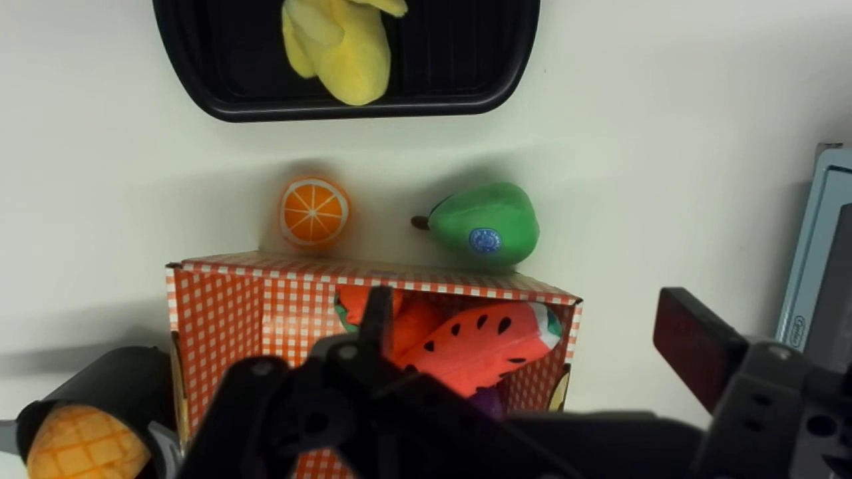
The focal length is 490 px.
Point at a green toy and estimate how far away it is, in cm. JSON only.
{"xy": [489, 222], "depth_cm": 34.1}
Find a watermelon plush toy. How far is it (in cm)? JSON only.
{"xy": [489, 333], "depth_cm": 31.0}
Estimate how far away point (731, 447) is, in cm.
7.7
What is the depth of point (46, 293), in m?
0.415
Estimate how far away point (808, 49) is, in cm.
36.7
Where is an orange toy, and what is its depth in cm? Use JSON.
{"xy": [313, 213], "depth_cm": 35.5}
